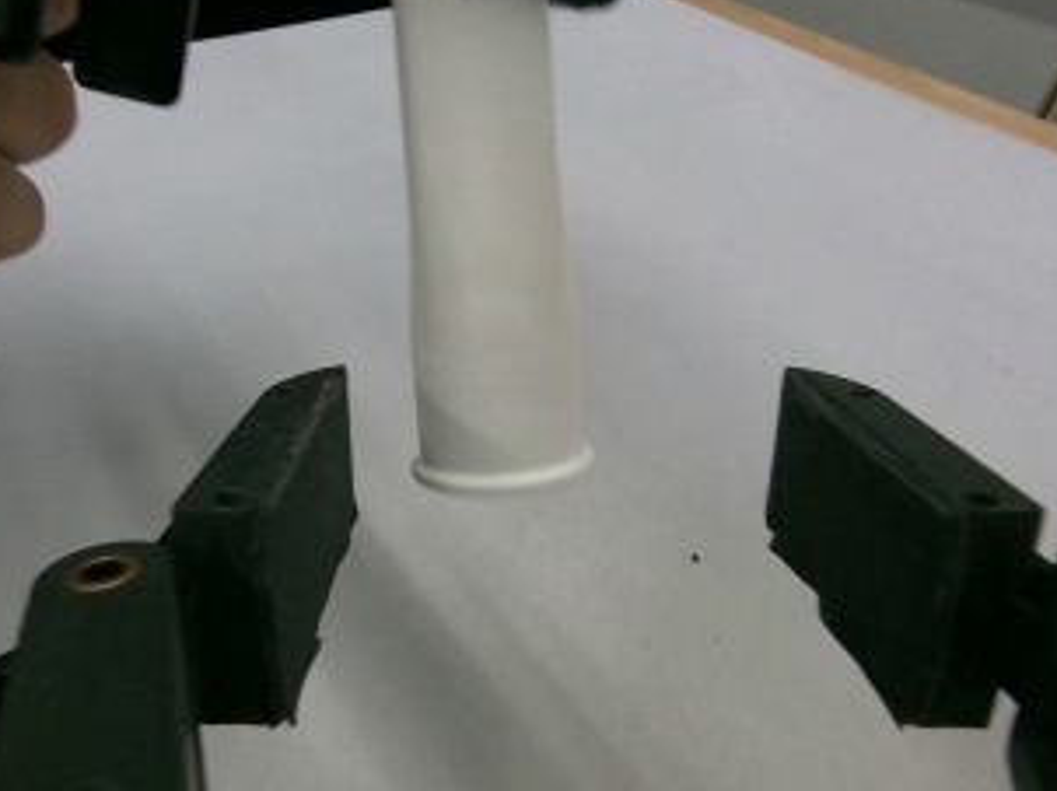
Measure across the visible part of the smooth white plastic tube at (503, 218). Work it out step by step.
Actual size ≈ 2.0 cm
Opposite edges: (413, 223), (563, 216)
Size in the image = √((563 - 413)² + (223 - 216)²) = 150 px
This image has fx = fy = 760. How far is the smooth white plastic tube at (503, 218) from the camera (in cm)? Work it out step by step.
Distance = focal length × actual size / size in the image = 760 × 2.0 / 150 = 10.1 cm
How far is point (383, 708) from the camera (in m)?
0.151
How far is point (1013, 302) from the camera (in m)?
0.265
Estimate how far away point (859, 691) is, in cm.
15.8
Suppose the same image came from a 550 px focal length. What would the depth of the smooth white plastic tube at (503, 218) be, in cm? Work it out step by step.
Distance = focal length × actual size / size in the image = 550 × 2.0 / 150 = 7.3 cm
